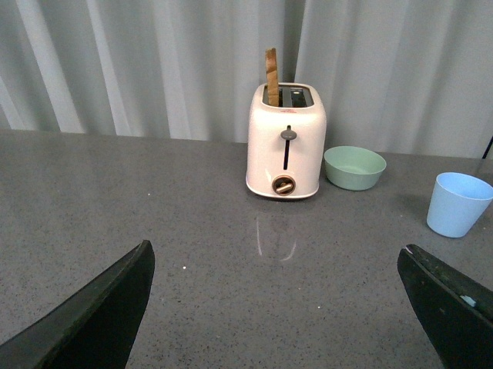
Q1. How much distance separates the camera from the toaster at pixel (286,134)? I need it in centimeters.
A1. 46.9 centimeters.

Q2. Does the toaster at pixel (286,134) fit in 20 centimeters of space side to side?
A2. Yes.

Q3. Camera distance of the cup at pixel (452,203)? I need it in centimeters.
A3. 45.2 centimeters.

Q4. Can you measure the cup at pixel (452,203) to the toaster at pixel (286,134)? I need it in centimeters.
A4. 26.6 centimeters.

